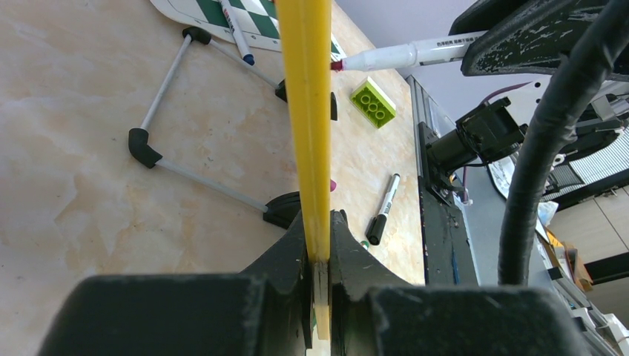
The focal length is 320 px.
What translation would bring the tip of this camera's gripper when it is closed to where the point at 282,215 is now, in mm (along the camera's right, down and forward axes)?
(-28, 9, 90)

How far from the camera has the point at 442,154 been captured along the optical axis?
53.7cm

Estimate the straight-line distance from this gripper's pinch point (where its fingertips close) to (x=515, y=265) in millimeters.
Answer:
81

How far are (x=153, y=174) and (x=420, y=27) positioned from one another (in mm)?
710

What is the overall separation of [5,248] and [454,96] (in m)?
0.869

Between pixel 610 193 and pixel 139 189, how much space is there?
16.800 feet

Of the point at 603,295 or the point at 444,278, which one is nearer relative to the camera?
the point at 444,278

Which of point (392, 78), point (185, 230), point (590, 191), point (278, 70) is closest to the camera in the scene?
point (185, 230)

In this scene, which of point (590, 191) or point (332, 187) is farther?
point (590, 191)

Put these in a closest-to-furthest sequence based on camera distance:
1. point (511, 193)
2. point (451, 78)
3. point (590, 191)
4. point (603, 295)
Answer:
point (511, 193), point (451, 78), point (603, 295), point (590, 191)

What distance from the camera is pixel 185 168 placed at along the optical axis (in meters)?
0.213

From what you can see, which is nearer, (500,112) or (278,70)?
(278,70)

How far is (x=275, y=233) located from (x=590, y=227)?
15.900 feet

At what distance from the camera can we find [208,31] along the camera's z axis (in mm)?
290

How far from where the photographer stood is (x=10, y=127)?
0.506ft

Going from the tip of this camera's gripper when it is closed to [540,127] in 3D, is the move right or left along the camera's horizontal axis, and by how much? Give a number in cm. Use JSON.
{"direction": "right", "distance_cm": 5.2}

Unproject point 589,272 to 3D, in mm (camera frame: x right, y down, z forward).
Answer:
(3045, 1069, 3578)

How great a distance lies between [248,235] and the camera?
0.729 ft

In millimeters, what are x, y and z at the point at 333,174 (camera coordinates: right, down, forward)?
(14, -3, 336)

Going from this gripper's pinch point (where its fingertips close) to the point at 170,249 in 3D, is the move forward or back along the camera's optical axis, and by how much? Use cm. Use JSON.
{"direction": "forward", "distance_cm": 3.1}

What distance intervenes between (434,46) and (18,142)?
197mm

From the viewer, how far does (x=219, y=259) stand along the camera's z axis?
0.198 metres

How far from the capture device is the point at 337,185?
0.332 m

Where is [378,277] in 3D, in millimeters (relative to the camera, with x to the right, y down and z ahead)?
(15, 26, 84)

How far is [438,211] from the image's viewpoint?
0.479 meters

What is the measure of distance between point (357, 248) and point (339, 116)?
0.322m

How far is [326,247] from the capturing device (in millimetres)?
93
